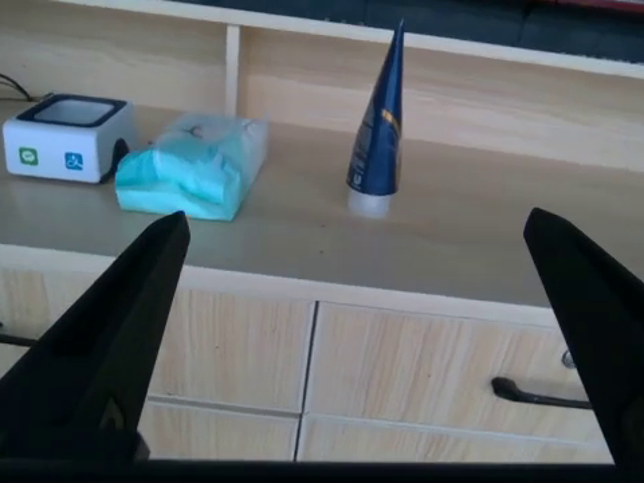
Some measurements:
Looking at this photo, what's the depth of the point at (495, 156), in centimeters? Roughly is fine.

The point at (495, 156) sits about 72cm away.

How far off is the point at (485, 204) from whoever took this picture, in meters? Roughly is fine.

It's roughly 0.52m from the lens.

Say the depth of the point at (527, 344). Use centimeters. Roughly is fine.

I'd say 35cm.

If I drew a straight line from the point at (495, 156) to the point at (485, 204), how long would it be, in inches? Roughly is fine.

Straight line: 10in.

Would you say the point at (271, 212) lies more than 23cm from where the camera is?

yes

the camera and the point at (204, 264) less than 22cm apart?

no

